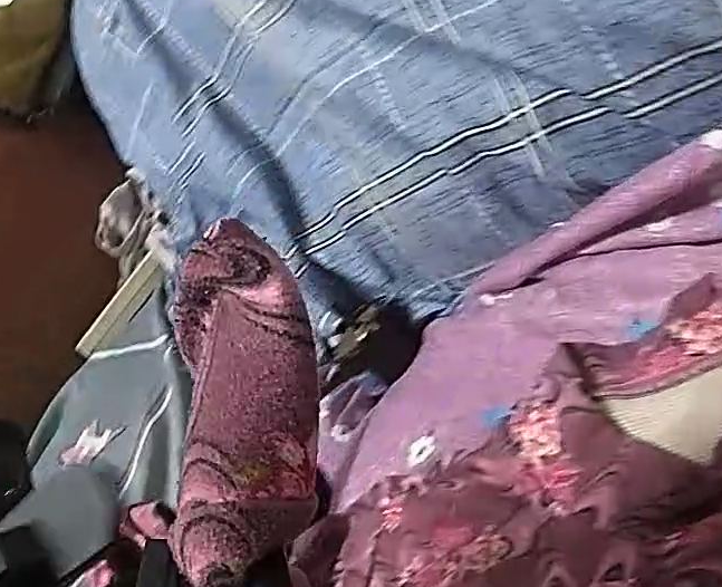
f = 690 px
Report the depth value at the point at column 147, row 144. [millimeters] It's roughly 618 mm from the lens.
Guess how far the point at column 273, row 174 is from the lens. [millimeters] It's roughly 529 mm from the lens.
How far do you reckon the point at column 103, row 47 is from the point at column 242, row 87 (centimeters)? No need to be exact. Around 20 cm, point to point.
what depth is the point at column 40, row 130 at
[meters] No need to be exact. I'd estimate 0.81 m.
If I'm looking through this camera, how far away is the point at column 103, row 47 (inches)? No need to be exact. I'd estimate 24 in.
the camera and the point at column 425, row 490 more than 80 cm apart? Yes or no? No
